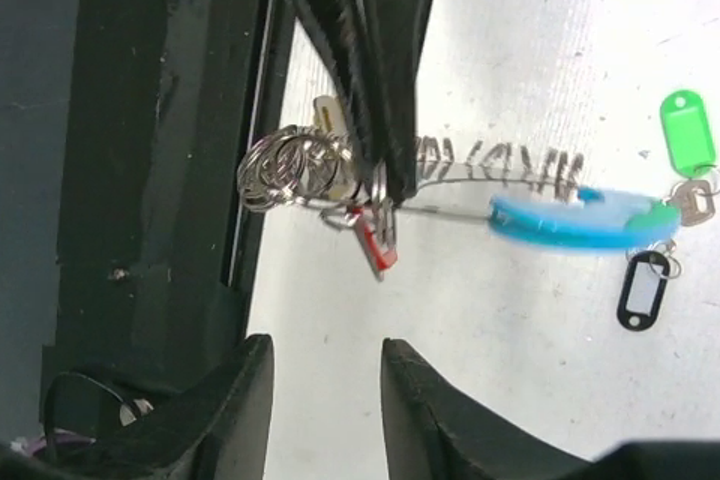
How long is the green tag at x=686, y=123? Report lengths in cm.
5
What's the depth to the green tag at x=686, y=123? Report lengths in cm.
33
